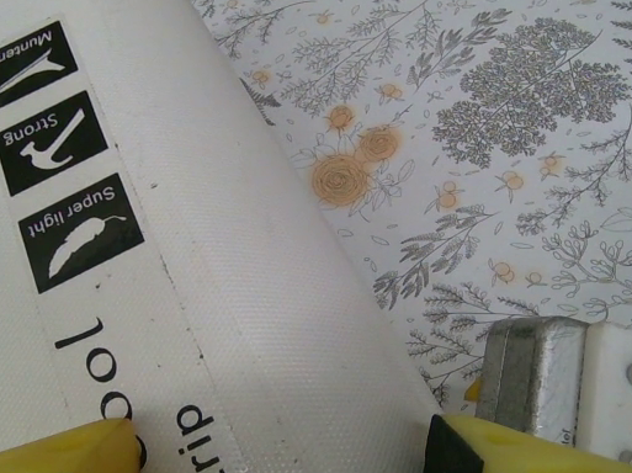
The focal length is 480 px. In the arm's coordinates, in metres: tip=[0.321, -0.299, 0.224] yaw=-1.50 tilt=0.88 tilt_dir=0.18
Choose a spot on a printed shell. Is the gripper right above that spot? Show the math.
Printed shell: at (247, 376)
Where the gripper would land: (295, 447)
Gap right in the image ~ -0.012 m
Gap up in the image ~ 0.016 m
Image right, in the arm's axes = (cos(yaw), sin(yaw)) = (cos(-1.50), sin(-1.50)) = (0.071, -0.997)
Image up, in the arm's axes = (-sin(yaw), cos(yaw)) = (0.997, 0.071)
Move = gap right * image right + gap up * image up = -0.012 * (0.071, -0.997) + 0.016 * (0.997, 0.071) = (0.015, 0.013) m
Target = tip + move = (0.321, -0.299) + (0.015, 0.013) = (0.336, -0.286) m
Distance to move = sqrt(0.015**2 + 0.013**2) = 0.01985 m
Lined up (within 0.02 m)? 0.01985 < 0.02, so yes
